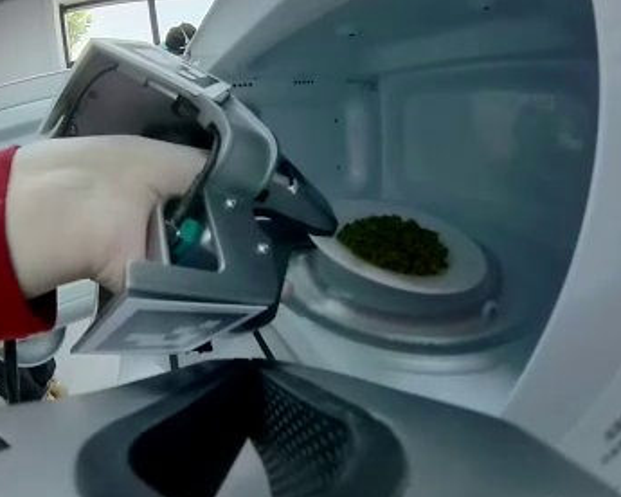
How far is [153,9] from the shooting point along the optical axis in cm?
147.7

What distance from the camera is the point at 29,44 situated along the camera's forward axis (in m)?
0.970

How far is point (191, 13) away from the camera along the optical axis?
1654 millimetres

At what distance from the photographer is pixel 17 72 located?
1.001m

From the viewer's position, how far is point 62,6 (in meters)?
1.049

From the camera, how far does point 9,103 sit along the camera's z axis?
0.093 metres
